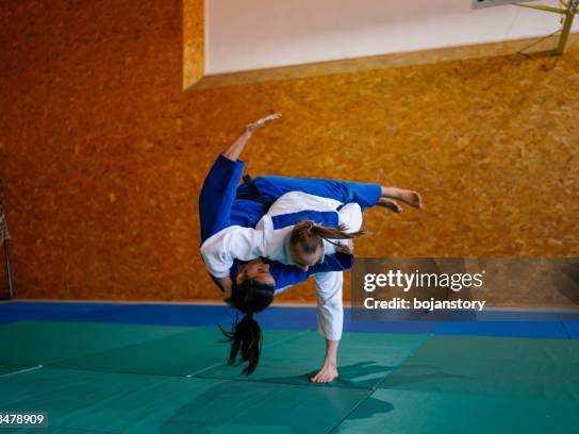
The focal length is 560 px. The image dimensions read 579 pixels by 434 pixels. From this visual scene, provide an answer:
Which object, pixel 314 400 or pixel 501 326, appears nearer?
pixel 314 400

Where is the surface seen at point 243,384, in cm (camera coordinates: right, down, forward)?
(-23, 85, 286)

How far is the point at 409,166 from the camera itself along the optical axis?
6484 millimetres

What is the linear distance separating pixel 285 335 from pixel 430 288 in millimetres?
2392

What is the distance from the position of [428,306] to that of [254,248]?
397 cm

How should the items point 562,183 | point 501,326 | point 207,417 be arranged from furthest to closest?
point 562,183
point 501,326
point 207,417

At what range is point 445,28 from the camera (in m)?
6.51

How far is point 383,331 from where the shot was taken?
462 centimetres

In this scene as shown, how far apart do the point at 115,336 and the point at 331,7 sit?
4679 mm

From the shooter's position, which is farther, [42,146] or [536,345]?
[42,146]

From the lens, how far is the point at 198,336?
4520 millimetres

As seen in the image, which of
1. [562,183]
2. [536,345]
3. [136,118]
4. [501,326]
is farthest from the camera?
[136,118]

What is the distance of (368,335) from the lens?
4.41m

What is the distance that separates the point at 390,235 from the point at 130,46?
4.43m

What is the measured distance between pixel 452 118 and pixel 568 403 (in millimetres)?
4410

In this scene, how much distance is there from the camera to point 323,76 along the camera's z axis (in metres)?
6.87

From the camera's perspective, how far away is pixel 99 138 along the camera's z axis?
794 centimetres

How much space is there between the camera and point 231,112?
726cm

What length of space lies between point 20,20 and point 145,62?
2416 millimetres

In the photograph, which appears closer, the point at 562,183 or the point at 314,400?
the point at 314,400

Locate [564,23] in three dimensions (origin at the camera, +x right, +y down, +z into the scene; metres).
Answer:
(2.70, -1.90, 5.52)

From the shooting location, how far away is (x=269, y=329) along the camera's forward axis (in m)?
4.83

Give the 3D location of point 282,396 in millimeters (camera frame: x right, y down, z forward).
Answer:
(-32, 831, 2617)
